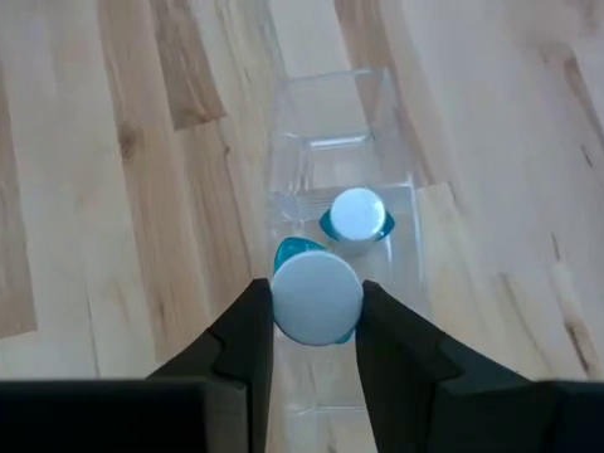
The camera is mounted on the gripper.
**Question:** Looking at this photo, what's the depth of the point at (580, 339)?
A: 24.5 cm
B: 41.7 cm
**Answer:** A

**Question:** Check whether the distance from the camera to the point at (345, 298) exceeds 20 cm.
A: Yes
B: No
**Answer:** B

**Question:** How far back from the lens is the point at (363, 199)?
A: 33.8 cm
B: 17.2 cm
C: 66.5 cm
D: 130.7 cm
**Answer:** B

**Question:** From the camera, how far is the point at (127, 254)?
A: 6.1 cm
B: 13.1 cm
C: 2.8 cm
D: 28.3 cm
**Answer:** D

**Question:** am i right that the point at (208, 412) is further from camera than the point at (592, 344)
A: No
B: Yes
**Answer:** A

